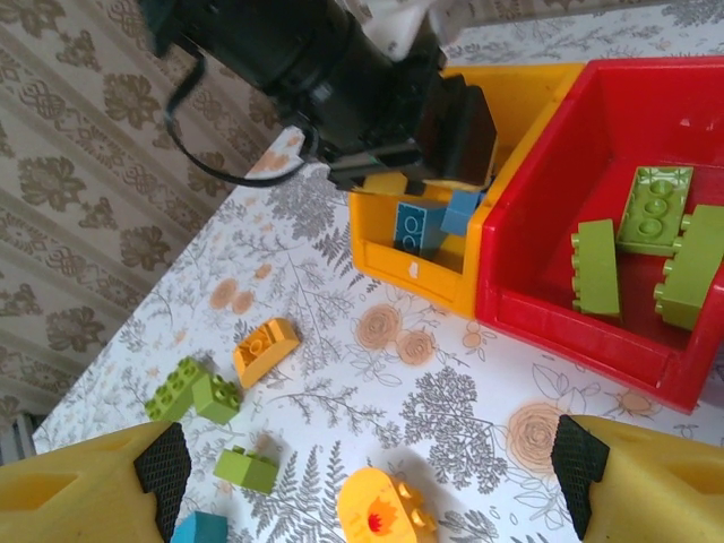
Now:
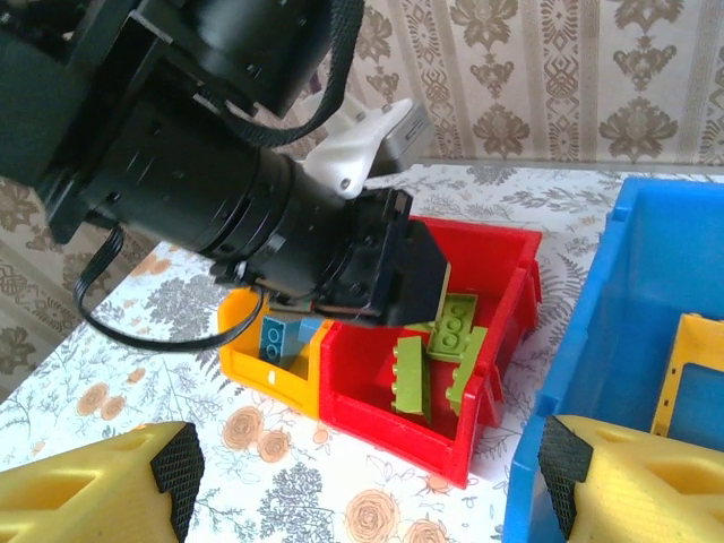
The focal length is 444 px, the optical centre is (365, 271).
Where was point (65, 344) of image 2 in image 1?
[194, 242]
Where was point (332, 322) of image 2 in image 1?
[495, 199]
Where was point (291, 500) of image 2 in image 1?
[439, 407]
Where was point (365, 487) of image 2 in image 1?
[533, 399]
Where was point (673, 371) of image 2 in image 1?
out of view
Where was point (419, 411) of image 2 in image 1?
[615, 312]
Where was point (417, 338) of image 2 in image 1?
[608, 223]
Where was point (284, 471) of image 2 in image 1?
[429, 375]
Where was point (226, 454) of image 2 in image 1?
[361, 353]
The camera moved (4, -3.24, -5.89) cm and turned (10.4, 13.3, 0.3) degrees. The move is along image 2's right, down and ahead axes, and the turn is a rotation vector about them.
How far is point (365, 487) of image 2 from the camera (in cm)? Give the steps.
Match in image 1: (533, 399)
Lens distortion: small
Without the rotation = (533, 399) rotated by (-10.4, -13.3, -0.3) degrees = (431, 481)
Disparity in x = 431 - 365 = 66 px
Pixels from centre = 431 - 365 = 66 px
Depth = (focal length × move right - pixels from centre × move ahead) / disparity = (444 × 4 - 66 × (-5.89)) / 66 = (1776 - (-388.74)) / 66 = 2164.74 / 66 = 32.8 cm
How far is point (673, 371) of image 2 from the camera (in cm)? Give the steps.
Match in image 1: out of view, so can't triangulate
Depth by eye ≈ 29.0 cm
